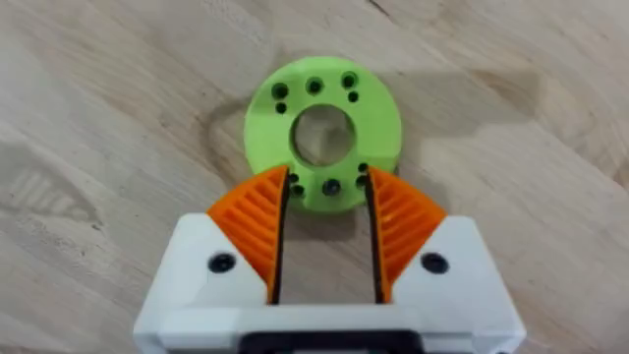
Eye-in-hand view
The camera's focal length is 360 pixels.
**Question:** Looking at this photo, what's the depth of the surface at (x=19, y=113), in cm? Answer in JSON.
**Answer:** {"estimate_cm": 21.4}

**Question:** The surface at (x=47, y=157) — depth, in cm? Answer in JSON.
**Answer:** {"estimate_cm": 21.6}

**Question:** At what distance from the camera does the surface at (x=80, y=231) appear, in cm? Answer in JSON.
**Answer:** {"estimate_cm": 22.2}

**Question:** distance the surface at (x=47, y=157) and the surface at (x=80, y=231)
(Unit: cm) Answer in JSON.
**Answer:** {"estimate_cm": 4.8}

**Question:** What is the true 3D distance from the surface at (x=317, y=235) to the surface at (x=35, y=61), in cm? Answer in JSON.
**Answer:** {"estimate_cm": 19.5}

